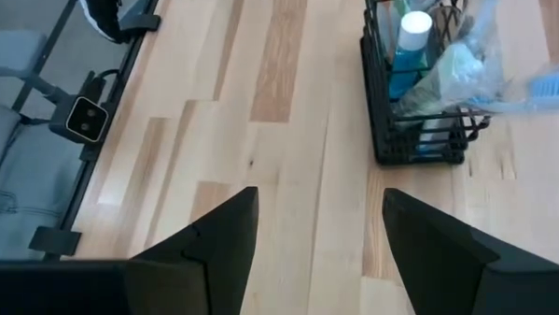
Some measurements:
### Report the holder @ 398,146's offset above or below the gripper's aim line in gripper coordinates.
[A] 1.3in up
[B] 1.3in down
[B] 1.3in down

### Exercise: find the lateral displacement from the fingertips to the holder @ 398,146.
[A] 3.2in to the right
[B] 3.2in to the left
[A] 3.2in to the right

